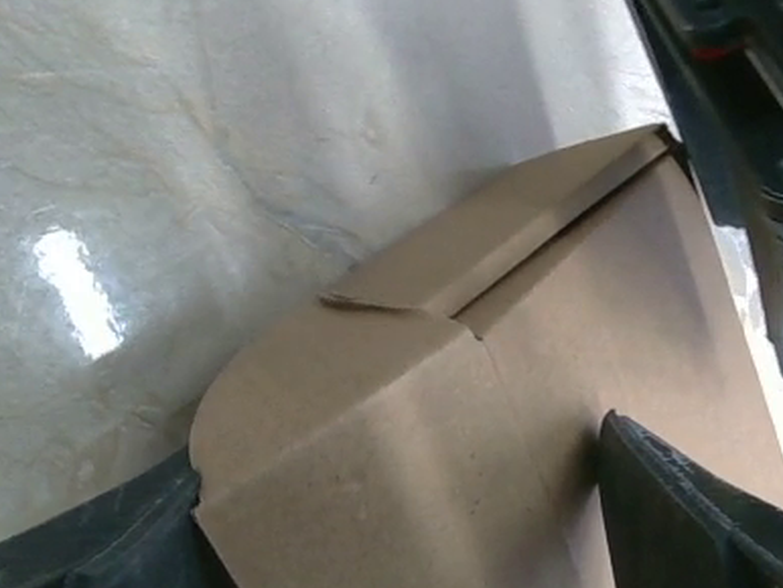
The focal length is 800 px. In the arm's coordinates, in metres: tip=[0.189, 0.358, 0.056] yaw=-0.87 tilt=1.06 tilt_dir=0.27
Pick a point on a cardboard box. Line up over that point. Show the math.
Cardboard box: pixel (400, 511)
Spot straight below the gripper: (428, 432)
Error right in the image: about -0.022 m
Error up in the image: about -0.009 m
Image right, in the arm's axes = (cos(yaw), sin(yaw)) = (cos(-0.87), sin(-0.87)) = (0.645, -0.764)
Image up, in the arm's axes = (-sin(yaw), cos(yaw)) = (0.764, 0.645)
Move = error right * image right + error up * image up = -0.022 * (0.645, -0.764) + (-0.009) * (0.764, 0.645) = (-0.021, 0.011) m
Target = tip + move = (0.189, 0.358) + (-0.021, 0.011) = (0.168, 0.369) m
Distance to move = sqrt((-0.021)^2 + 0.011^2) = 0.024 m
Already lined up (within 0.02 m)? 0.024 >= 0.02, so no
